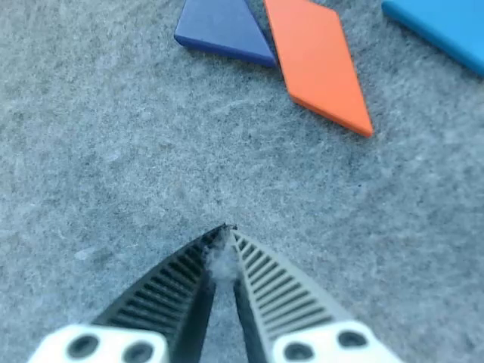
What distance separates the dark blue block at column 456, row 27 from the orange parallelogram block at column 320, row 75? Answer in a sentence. I'd say 0.047 m.
